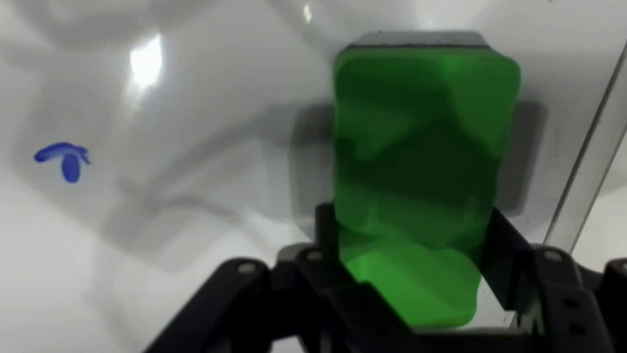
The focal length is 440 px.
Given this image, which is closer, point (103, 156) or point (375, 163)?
point (375, 163)

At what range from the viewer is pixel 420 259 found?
153 millimetres

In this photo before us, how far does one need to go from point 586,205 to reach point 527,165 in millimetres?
33

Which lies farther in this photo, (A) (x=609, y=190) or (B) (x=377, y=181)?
(A) (x=609, y=190)

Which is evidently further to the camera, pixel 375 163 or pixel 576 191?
pixel 576 191

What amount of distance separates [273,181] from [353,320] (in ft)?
0.282

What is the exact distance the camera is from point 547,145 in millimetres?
164

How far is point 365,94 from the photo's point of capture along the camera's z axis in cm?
13.2

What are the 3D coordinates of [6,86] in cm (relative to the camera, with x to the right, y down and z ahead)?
(-10.3, -3.0, 15.2)

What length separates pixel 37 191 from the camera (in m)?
0.168

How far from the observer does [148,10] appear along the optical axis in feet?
0.469

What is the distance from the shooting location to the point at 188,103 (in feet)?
0.510

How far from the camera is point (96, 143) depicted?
161mm

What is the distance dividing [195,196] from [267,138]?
0.037 m

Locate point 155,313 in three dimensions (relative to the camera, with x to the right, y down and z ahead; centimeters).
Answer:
(-6.9, 6.0, 19.3)

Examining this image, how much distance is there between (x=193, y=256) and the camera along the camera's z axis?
181 mm

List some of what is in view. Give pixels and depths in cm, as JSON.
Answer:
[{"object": "rectangular green eraser", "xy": [426, 147], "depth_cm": 13.8}]

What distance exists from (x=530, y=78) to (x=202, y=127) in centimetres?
11.7
